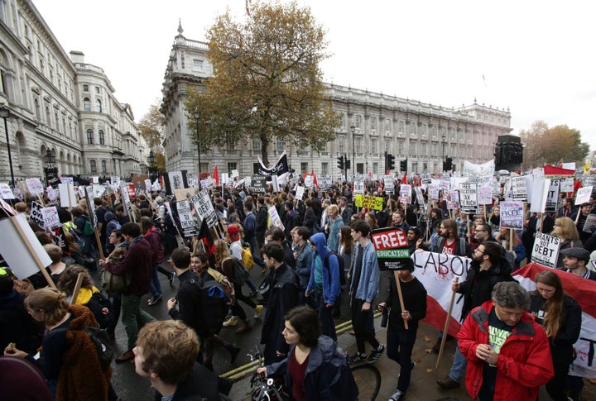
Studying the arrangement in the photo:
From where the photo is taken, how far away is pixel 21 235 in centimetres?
314

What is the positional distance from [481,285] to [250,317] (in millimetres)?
3898

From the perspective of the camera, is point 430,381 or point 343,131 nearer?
point 430,381

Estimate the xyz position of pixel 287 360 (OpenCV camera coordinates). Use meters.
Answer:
(-0.08, 1.30, 2.37)

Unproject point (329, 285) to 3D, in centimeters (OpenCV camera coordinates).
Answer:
(44, 118, 404)

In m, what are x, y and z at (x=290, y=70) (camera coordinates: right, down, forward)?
(-0.72, -11.90, 26.73)

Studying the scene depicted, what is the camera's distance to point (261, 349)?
454 centimetres

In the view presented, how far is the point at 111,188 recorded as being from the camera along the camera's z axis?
1831cm

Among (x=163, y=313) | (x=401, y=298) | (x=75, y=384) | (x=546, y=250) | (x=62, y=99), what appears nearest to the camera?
(x=75, y=384)

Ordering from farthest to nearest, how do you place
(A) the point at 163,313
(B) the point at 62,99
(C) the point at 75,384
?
(B) the point at 62,99
(A) the point at 163,313
(C) the point at 75,384

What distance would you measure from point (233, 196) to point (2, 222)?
1227 cm

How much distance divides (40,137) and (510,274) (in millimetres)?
46018

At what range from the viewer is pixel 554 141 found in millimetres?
70500

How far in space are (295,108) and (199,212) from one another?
73.0 ft

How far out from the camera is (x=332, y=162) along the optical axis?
48406 mm

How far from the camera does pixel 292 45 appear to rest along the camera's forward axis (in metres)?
24.7

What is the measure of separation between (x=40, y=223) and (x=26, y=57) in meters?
39.5

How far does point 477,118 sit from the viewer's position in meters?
79.8

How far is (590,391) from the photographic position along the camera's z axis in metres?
3.41

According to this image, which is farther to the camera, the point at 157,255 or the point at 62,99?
the point at 62,99

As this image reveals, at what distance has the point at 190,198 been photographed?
552 cm

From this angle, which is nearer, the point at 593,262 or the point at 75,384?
the point at 75,384

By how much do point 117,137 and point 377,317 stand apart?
87207 millimetres
